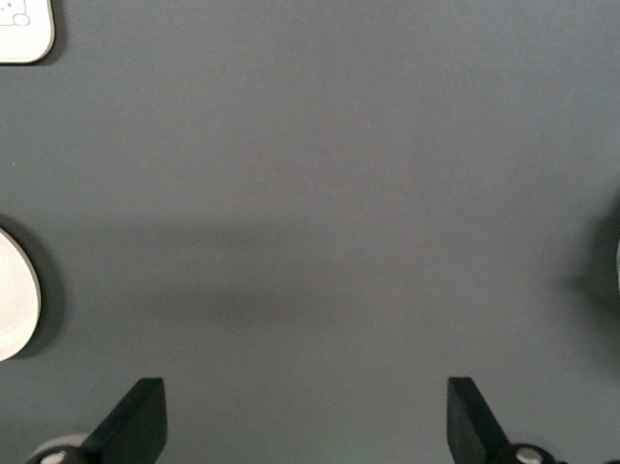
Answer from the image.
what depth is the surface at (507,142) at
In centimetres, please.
47

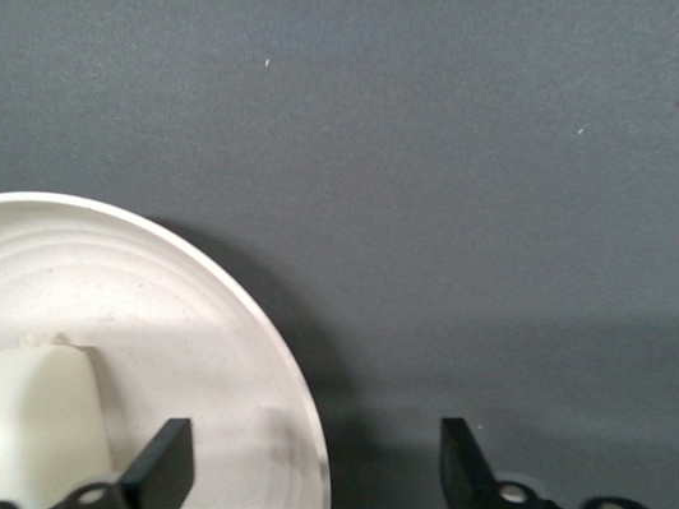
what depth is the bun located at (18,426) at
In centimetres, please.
15

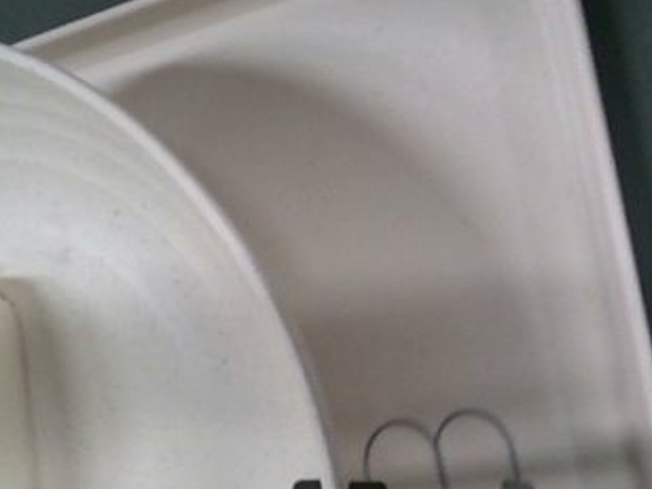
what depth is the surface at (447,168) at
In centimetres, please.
20

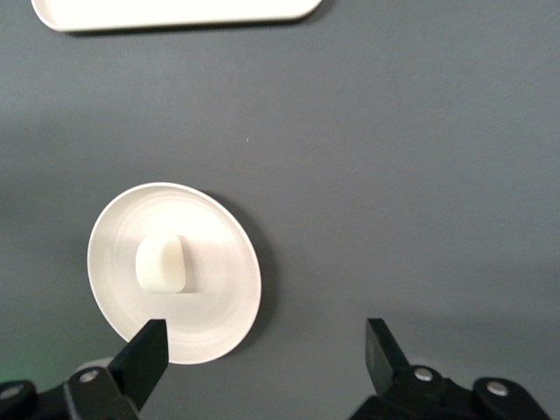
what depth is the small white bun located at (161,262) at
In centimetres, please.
33

